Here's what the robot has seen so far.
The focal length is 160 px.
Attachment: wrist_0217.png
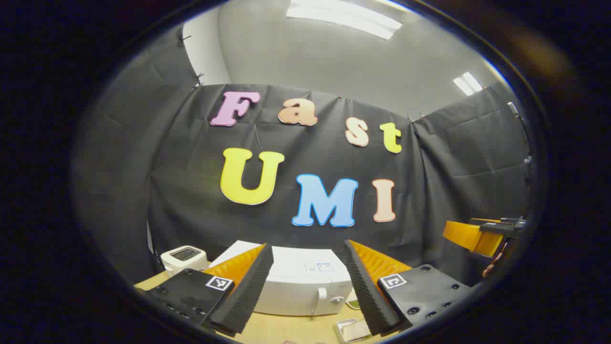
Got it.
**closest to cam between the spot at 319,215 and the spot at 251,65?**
The spot at 319,215.

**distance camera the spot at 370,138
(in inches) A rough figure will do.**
~40 inches.

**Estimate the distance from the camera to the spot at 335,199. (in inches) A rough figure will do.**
~33 inches.

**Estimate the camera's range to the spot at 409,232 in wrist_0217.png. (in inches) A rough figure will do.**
~32 inches.

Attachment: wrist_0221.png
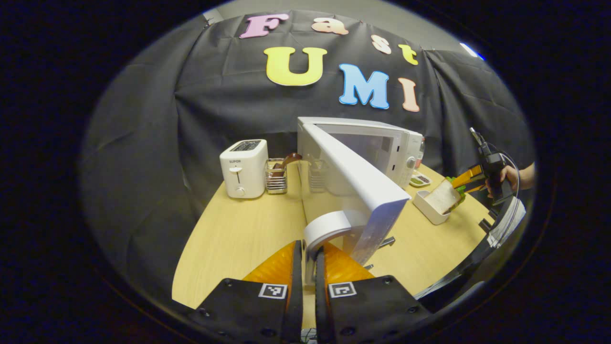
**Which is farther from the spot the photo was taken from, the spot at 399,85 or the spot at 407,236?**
The spot at 399,85.

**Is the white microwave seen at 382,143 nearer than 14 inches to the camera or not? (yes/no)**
No.

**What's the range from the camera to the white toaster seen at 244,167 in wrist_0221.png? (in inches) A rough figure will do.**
~17 inches.

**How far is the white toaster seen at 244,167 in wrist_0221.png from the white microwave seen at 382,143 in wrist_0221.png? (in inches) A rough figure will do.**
~21 inches.

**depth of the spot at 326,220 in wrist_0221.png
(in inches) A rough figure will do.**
~5 inches.

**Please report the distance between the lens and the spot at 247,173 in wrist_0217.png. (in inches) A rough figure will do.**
~31 inches.

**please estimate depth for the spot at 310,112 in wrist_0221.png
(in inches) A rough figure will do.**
~30 inches.

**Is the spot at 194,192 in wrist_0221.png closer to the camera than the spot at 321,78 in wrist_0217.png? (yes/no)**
Yes.

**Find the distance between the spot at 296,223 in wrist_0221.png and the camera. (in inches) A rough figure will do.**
~16 inches.

